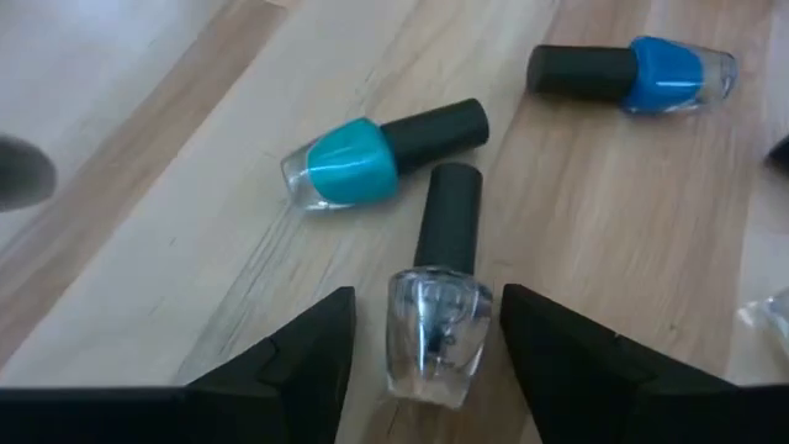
[request] Starting at the teal bottle @ x=358, y=160 in the picture, which horizontal direction leads away from the blue bottle @ x=641, y=74, left or right?
[reply] left
[request] If someone accidentally deleted half the image and the blue bottle @ x=641, y=74 vanished, which half went, right or left?
[reply] right
[request] Cropping away the upper part of the picture bit by bit, which of the teal bottle @ x=358, y=160 or the blue bottle @ x=641, y=74 is the last to remain?
[reply] the teal bottle
[request] After turning the picture upside down, would the teal bottle @ x=358, y=160 end up nearer the bottom edge than the blue bottle @ x=641, y=74?
[reply] no
